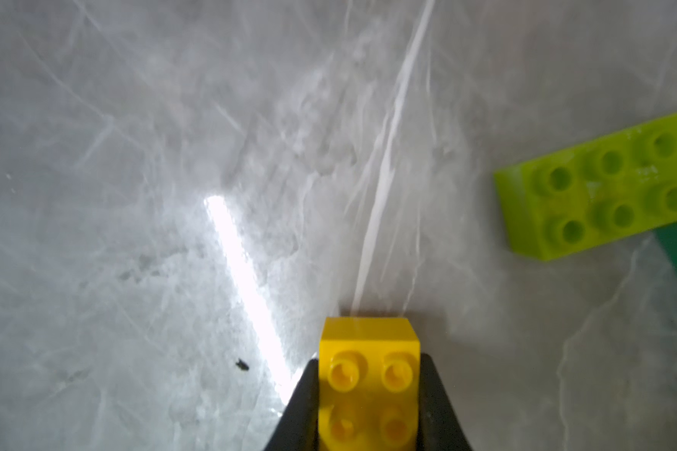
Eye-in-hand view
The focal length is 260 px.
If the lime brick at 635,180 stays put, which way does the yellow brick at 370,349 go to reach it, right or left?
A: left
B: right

B

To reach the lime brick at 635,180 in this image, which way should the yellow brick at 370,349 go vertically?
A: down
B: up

B

